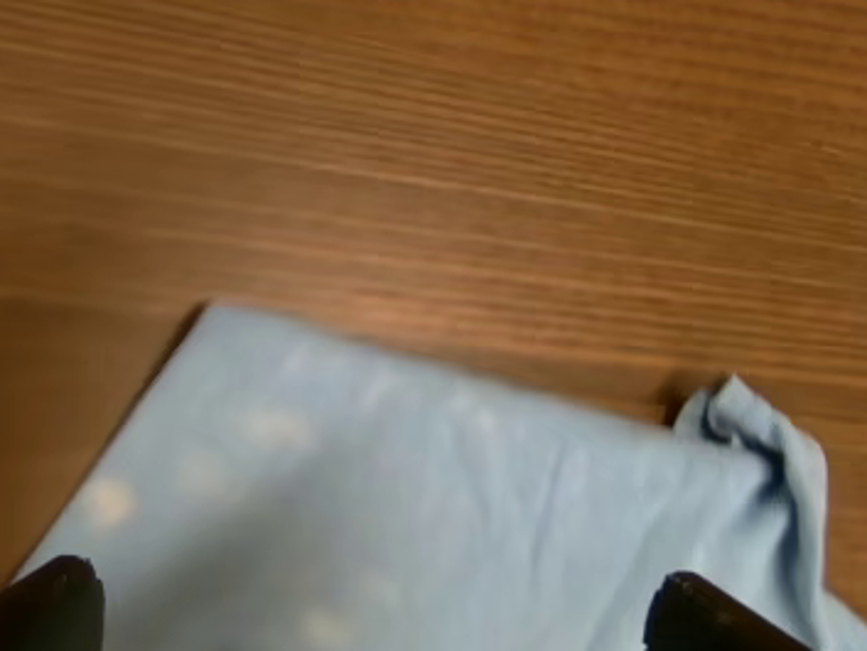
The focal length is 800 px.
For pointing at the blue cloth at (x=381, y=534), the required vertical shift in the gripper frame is down.
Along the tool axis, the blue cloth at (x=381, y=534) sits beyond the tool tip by 8.5 cm.
